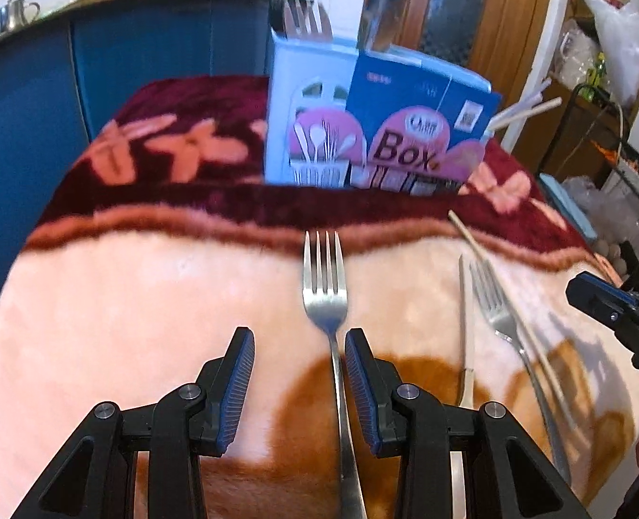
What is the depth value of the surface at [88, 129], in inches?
17.4
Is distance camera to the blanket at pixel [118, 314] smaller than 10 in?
yes
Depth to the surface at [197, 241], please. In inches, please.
6.5
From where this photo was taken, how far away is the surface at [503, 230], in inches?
8.9
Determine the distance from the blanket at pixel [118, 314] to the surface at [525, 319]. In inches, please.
10.0
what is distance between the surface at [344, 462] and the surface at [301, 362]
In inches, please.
2.0
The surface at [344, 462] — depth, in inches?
4.0
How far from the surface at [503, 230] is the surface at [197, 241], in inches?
9.8
